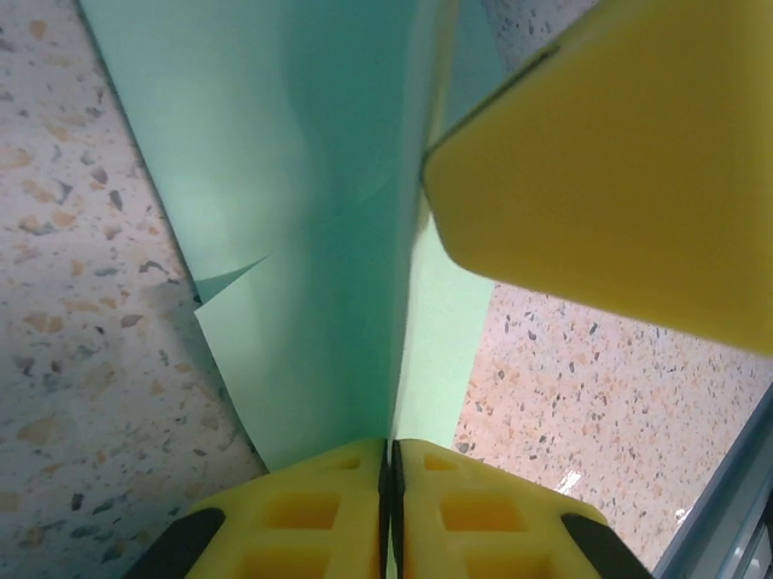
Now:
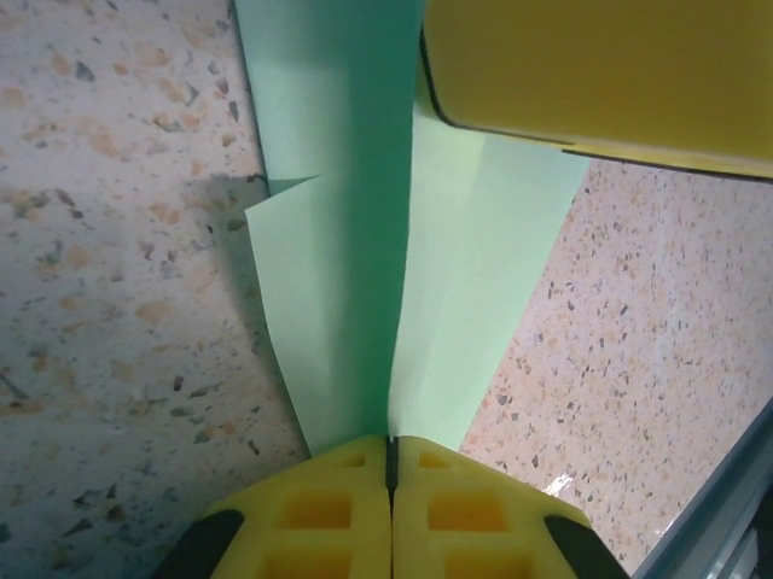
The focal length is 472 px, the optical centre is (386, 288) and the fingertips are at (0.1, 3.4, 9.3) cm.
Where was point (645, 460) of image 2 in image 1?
[634, 479]
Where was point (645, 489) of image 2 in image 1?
[637, 509]
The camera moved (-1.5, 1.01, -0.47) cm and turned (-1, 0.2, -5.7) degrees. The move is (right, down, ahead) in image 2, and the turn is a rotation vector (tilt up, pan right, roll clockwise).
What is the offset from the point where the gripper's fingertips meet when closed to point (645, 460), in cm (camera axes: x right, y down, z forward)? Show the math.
Same point in image 1: (634, 479)
Lens distortion: small
With the camera's turn undone = (634, 479) rotated by (1, -0.2, 5.7) degrees = (611, 492)
Disparity in x = 611 - 645 = -34 px
Pixels from centre = 611 - 386 = 225 px
Depth = (focal length * move right - pixels from centre * move ahead) / disparity = (472 * (-1.5) - 225 * (-0.47)) / (-34) = (-708 - (-105.75)) / (-34) = -602.25 / (-34) = 17.7 cm
Right of the camera = (x - centre x) * depth / focal length = (645 - 386) * 17.7 / 472 = 9.7 cm
Down from the camera = (y - centre y) * depth / focal length = (460 - 288) * 17.7 / 472 = 6.5 cm
From the fingertips = (right, down, depth) - fingertips = (9.7, 6.5, 17.7) - (0.1, 3.4, 9.3) = (9.6, 3.1, 8.4) cm
Is that point where the fingertips would close? no
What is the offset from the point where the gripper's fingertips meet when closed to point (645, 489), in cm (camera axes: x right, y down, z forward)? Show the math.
Same point in image 1: (637, 509)
Lens distortion: small
With the camera's turn undone = (637, 509) rotated by (1, -0.2, 5.7) degrees = (610, 522)
Disparity in x = 610 - 645 = -35 px
Pixels from centre = 610 - 386 = 224 px
Depth = (focal length * move right - pixels from centre * move ahead) / disparity = (472 * (-1.5) - 224 * (-0.47)) / (-35) = (-708 - (-105.28)) / (-35) = -602.72 / (-35) = 17.2 cm
Right of the camera: about 9.6 cm
Down from the camera: about 7.4 cm
From the fingertips = (right, down, depth) - fingertips = (9.6, 7.4, 17.2) - (0.1, 3.4, 9.3) = (9.5, 4.0, 7.9) cm
Is that point where the fingertips would close? no
